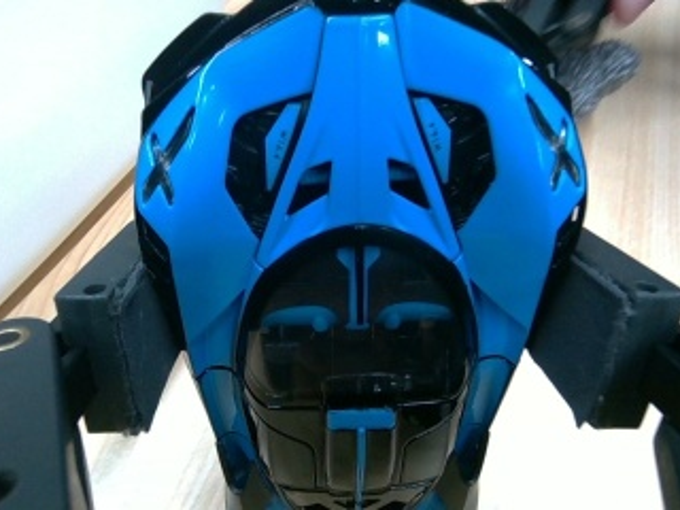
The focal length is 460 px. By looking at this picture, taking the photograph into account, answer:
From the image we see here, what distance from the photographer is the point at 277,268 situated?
0.241 ft

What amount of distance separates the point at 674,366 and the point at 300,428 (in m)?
0.061

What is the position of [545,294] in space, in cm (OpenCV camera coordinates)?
(3.7, 0.7, 8.6)

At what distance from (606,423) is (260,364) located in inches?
2.39

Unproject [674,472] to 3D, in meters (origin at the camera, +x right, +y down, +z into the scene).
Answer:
(0.050, 0.032, 0.071)

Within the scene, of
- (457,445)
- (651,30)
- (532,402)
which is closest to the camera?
(457,445)

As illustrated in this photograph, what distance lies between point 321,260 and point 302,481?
0.046 m

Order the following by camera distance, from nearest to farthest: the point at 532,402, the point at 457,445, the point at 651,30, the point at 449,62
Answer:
1. the point at 449,62
2. the point at 457,445
3. the point at 532,402
4. the point at 651,30

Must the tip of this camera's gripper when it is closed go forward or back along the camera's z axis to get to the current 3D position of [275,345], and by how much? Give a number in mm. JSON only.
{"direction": "back", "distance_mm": 30}

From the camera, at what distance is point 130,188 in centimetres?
23.3

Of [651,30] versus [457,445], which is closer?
[457,445]

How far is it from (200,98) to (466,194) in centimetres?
4.3

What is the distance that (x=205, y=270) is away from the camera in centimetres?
7.5

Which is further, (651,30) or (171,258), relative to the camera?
(651,30)

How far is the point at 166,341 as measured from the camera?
86 mm

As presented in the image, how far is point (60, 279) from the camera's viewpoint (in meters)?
0.199

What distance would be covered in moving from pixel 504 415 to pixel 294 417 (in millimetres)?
114

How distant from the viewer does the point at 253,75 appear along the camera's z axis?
2.59 inches

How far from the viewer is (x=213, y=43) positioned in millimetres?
67

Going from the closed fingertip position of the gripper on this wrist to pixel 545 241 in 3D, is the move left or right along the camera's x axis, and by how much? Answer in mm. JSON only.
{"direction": "right", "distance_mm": 33}

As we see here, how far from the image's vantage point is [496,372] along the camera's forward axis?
0.281ft

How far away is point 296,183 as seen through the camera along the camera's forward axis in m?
0.070

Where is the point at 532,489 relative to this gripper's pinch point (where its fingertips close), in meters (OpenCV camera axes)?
(0.064, 0.082, 0.047)

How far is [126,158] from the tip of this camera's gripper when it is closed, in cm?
16.4

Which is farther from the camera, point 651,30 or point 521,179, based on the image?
point 651,30

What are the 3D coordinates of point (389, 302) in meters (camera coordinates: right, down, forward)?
(0.008, 0.008, 0.076)
